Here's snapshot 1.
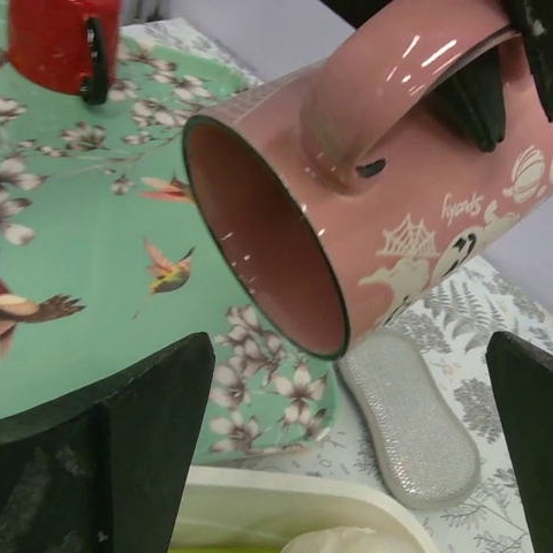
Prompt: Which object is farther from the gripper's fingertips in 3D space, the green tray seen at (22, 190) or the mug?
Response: green tray

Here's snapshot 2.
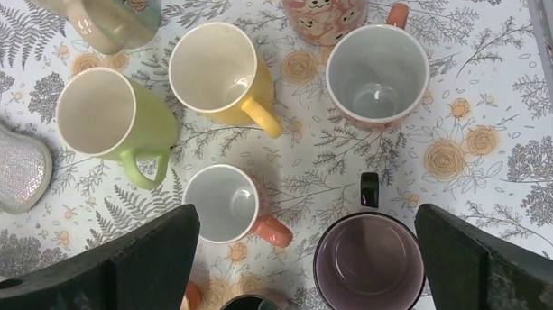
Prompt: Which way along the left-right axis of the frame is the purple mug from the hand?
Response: right

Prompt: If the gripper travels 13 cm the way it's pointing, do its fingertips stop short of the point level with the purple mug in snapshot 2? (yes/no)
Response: no

